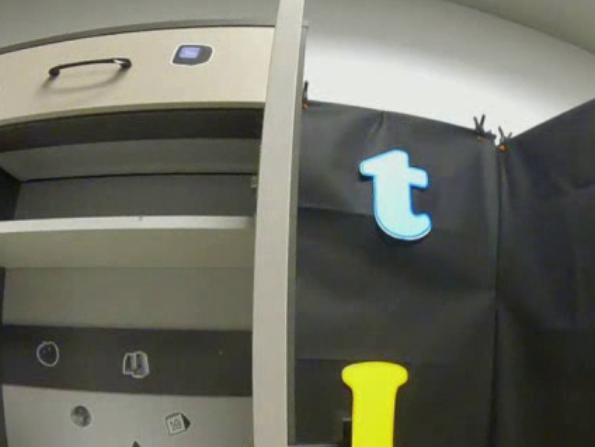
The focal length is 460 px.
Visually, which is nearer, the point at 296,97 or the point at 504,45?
the point at 296,97

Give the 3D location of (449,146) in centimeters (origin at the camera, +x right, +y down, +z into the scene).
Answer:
(43.8, -27.0, 126.0)

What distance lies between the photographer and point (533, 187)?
3.569 feet

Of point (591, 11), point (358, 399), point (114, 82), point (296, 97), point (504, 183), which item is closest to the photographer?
point (296, 97)

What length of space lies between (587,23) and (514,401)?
1.958 meters

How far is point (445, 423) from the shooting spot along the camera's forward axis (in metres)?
0.967

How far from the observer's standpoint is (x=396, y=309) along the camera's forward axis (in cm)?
104.9

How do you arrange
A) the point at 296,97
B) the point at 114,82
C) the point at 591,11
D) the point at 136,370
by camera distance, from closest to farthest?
the point at 296,97 → the point at 114,82 → the point at 136,370 → the point at 591,11

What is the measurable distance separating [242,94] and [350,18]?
118.0 cm

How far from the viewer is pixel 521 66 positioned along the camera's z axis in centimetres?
154.3

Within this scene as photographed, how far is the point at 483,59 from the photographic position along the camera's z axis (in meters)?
1.504

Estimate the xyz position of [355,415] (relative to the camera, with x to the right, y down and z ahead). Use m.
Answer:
(0.131, 0.501, 0.944)

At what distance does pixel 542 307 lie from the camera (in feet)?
3.117

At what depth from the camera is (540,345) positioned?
921 mm

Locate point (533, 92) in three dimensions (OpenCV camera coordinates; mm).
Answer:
(871, -619, 1496)

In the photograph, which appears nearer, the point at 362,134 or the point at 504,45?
the point at 362,134

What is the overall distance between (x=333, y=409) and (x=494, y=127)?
1107 mm

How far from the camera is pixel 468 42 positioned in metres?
1.531

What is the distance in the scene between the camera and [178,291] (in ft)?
2.390

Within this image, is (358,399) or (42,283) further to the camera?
(358,399)

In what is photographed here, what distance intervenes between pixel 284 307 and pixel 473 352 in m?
1.019

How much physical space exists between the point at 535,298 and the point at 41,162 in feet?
3.634

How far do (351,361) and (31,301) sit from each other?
2.327ft
